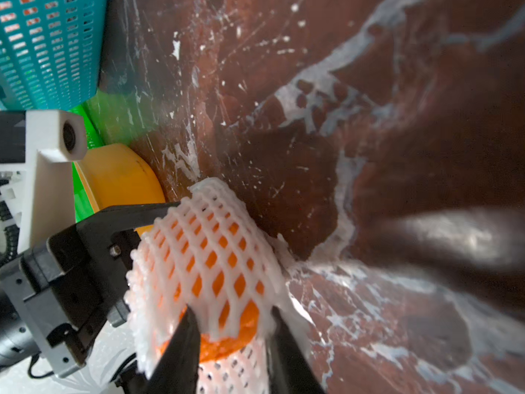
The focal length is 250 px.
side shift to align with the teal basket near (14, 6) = 136 millimeters to the left
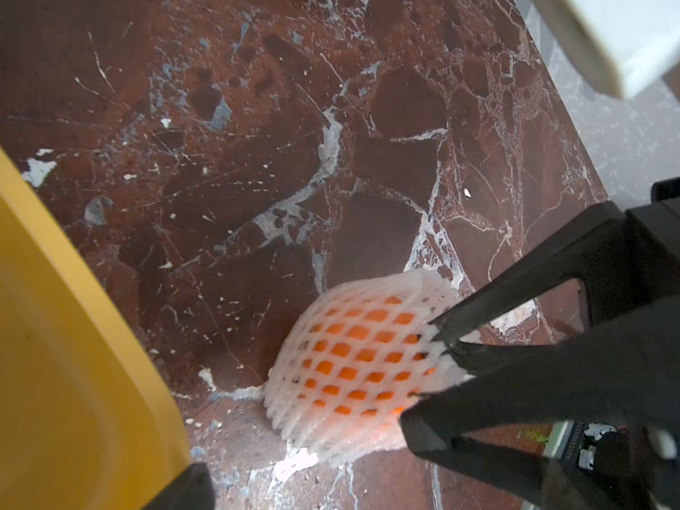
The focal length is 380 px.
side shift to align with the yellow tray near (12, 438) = 124 millimeters to the left
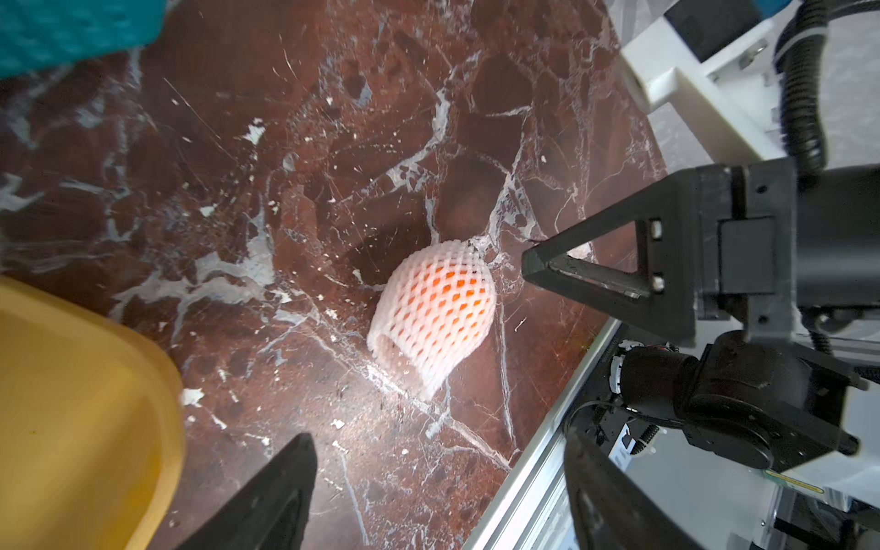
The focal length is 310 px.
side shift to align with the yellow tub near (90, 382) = 164 millimeters to the left
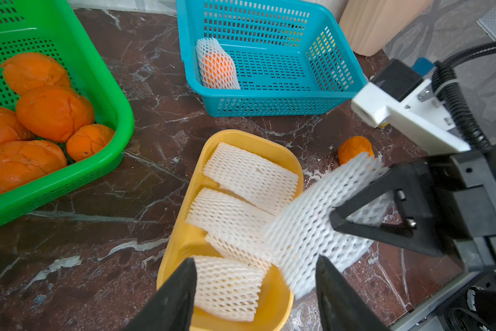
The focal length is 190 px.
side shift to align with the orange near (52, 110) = 254 millimeters to the left
